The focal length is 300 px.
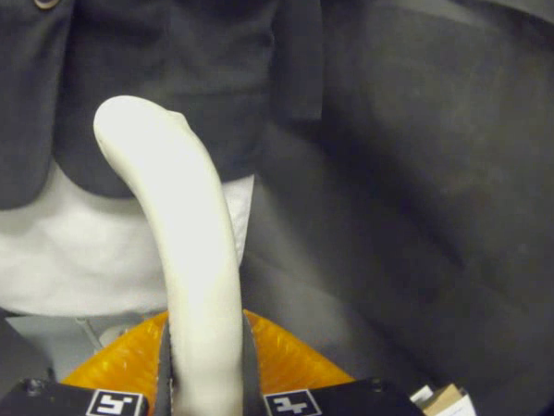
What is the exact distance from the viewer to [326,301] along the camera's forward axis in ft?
2.02

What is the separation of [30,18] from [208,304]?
0.744 feet

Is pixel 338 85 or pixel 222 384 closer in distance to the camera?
pixel 222 384

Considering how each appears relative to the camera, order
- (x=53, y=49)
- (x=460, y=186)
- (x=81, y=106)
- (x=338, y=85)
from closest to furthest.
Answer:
1. (x=53, y=49)
2. (x=81, y=106)
3. (x=460, y=186)
4. (x=338, y=85)

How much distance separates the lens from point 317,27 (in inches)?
9.83

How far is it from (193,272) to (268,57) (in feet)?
0.68

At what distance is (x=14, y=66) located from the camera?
11.5cm

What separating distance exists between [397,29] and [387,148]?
0.692 ft

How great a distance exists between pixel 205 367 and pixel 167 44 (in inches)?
8.78

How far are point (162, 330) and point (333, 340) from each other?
1.802 ft

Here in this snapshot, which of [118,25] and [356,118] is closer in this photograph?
[118,25]

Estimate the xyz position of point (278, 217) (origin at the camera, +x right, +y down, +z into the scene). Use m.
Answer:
(0.005, 0.024, 0.680)

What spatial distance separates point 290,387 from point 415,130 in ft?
1.34

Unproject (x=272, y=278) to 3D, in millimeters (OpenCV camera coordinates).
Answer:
(-6, 201, 731)

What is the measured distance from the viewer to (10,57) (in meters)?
0.11

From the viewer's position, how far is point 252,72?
215mm

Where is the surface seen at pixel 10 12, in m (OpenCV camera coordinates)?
(-0.165, -0.152, 0.088)

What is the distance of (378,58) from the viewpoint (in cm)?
37.2

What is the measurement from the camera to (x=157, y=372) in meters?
0.08

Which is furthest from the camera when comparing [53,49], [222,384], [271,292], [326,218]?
[271,292]

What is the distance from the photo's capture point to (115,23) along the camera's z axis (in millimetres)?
143

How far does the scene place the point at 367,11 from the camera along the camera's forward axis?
0.34 metres

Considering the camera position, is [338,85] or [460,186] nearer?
[460,186]
